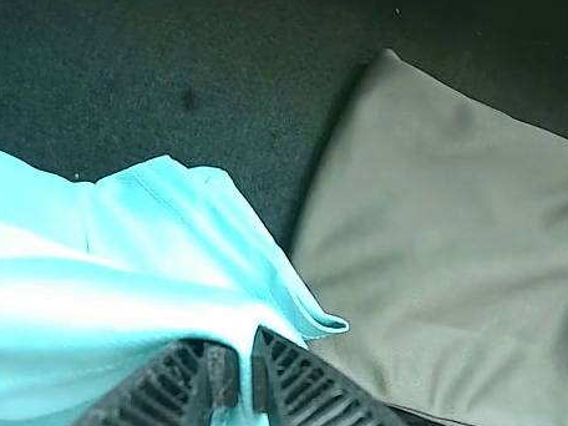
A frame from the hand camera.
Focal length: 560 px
- What distance separates the point at <414, 419> from the camera? Tell me briefly.
- Maybe 27.4 centimeters.
- Of the two, the point at <113, 66> and the point at <439, 37>, which one is farther back? Tell me briefly.
- The point at <439, 37>.
- What's the distance from my viewpoint to the point at <248, 379>? Tell me briefly.
- That's 12.5 centimeters.
- Tell me the distance from the viewpoint to the point at <467, 106>. Tell me briefly.
- It's roughly 29.8 centimeters from the lens.
- At what distance from the camera does the point at <460, 317> appear? Tell me briefly.
- I'd estimate 27.7 centimeters.
- Give the depth of the point at <309, 216> relative to the camera. Tell me briefly.
- The depth is 27.0 centimeters.
